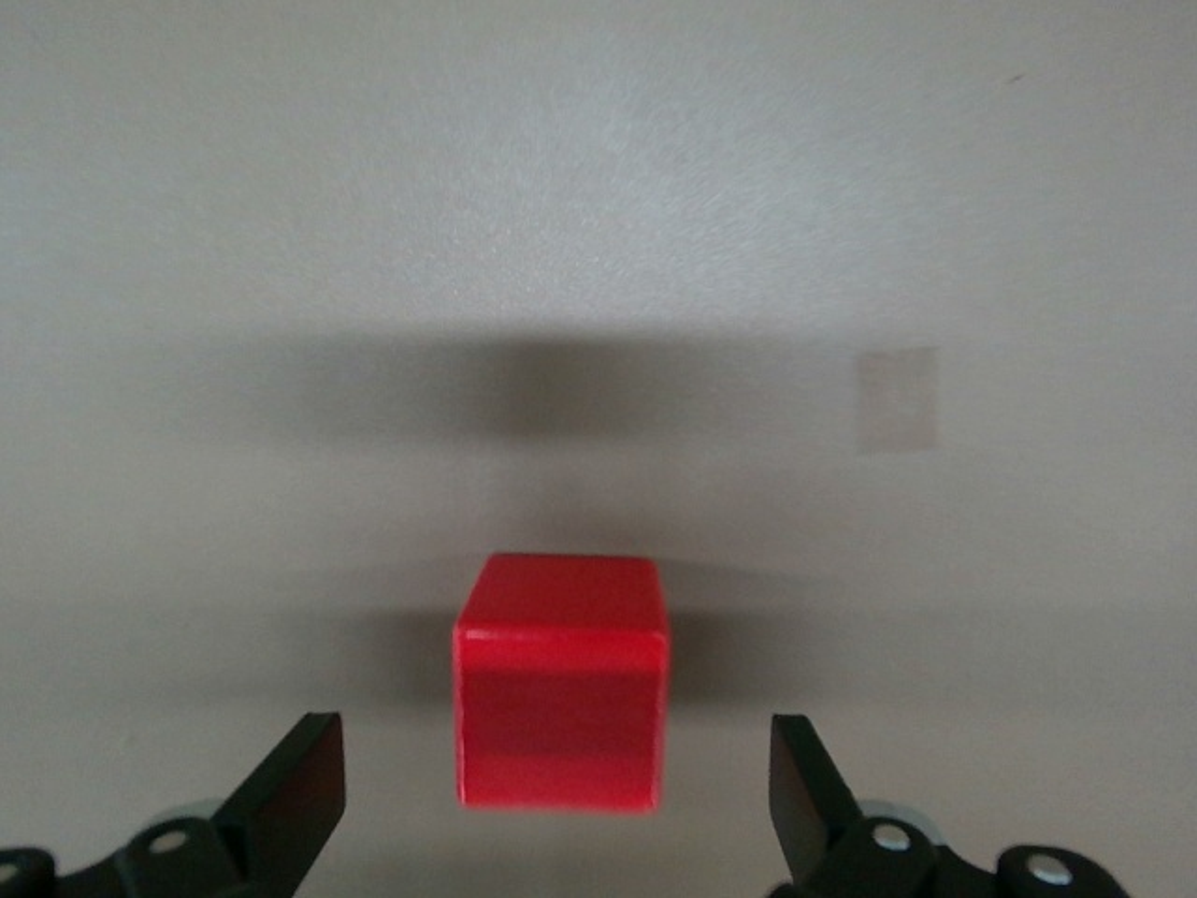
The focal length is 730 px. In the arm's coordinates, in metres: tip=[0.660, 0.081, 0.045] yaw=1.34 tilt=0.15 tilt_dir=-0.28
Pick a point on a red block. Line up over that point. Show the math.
Red block: at (558, 635)
Spot straight below the gripper: (561, 712)
Gap right in the image ≈ 0.000 m
Gap up in the image ≈ 0.018 m
Image right, in the arm's axes = (cos(yaw), sin(yaw)) = (cos(1.34), sin(1.34)) = (0.229, 0.973)
Image up, in the arm's axes = (-sin(yaw), cos(yaw)) = (-0.973, 0.229)
Move = gap right × image right + gap up × image up = 0.000 × (0.229, 0.973) + 0.018 × (-0.973, 0.229) = (-0.018, 0.004) m
New position = tip + move = (0.660, 0.081) + (-0.018, 0.004) = (0.642, 0.085) m
Distance to move = √((-0.018)² + 0.004²) = 0.018 m
Lined up before the move (within 0.02 m)? 0.018 < 0.02, so yes
